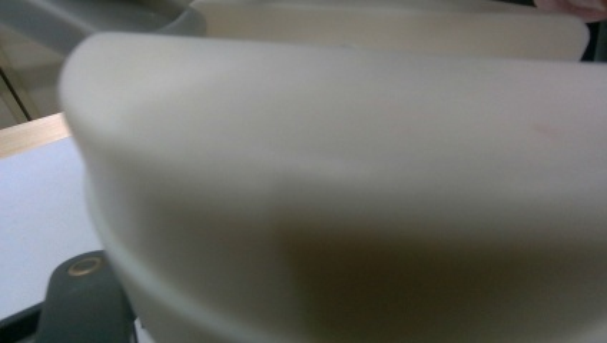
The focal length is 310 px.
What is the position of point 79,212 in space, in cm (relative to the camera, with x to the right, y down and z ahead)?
(-12.5, 2.3, 17.2)

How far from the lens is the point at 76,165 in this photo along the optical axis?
20.6cm

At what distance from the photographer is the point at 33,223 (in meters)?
0.164

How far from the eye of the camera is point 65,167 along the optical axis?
8.00 inches

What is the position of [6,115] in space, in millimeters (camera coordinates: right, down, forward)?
(-1013, -194, 1053)

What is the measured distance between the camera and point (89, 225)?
0.541 ft

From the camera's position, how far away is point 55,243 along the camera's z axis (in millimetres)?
155

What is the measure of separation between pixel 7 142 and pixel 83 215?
173 mm

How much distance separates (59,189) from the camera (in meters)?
0.186

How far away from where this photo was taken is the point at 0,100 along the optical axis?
1026 mm

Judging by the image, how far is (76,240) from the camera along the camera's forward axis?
0.156 metres

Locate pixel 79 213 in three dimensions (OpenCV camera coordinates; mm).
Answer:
(-125, 23, 171)

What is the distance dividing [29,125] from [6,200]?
0.155 m

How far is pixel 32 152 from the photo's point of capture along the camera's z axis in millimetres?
217
